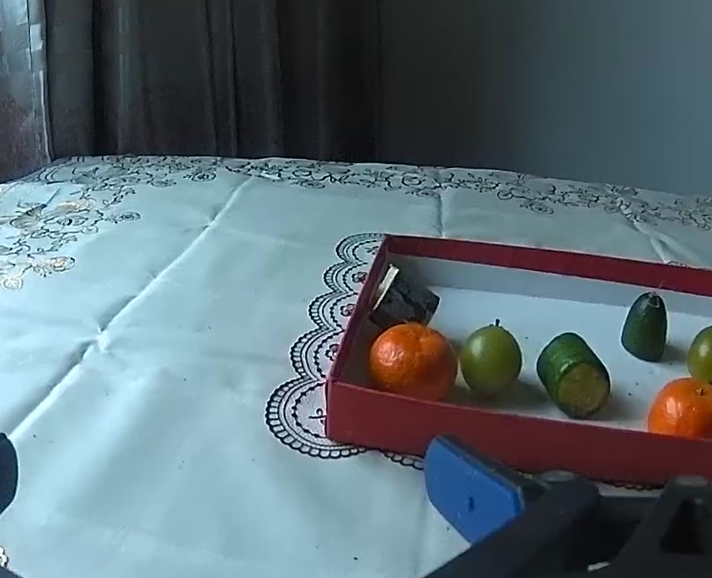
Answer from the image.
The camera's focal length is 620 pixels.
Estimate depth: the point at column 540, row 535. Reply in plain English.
Close to 3.2 inches.
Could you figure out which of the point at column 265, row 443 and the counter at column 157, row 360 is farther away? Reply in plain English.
I think the counter at column 157, row 360.
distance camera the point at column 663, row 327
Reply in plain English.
Somewhere near 13.8 inches.
